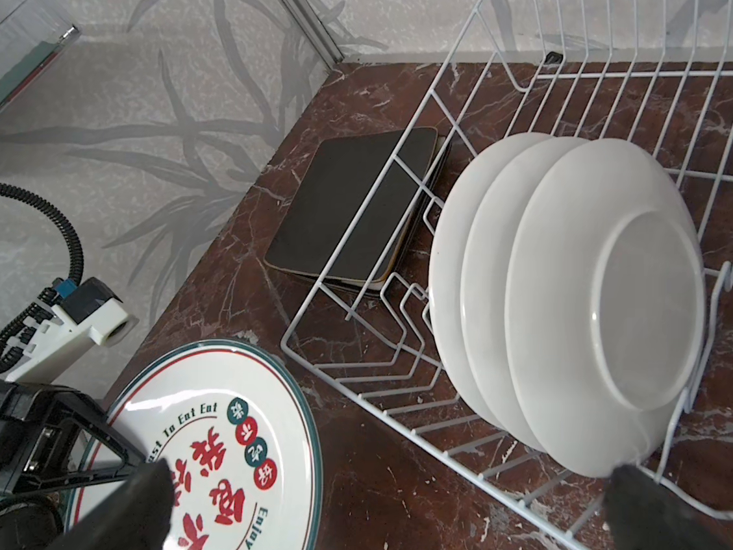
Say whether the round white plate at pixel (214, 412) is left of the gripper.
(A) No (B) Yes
(B)
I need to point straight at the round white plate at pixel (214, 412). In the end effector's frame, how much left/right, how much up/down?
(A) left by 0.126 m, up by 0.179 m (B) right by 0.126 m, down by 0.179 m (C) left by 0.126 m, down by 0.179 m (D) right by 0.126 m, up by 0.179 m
(C)
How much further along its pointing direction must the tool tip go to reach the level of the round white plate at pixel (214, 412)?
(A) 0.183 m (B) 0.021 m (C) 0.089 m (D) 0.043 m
(A)
